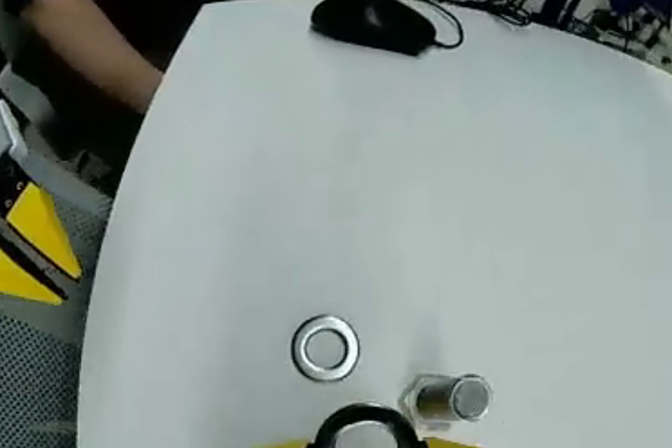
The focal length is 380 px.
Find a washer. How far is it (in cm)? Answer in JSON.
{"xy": [326, 322], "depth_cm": 20.9}
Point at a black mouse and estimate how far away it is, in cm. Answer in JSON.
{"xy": [367, 18], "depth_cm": 27.8}
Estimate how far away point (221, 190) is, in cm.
23.7
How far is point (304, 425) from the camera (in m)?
0.190
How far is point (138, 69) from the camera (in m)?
0.407
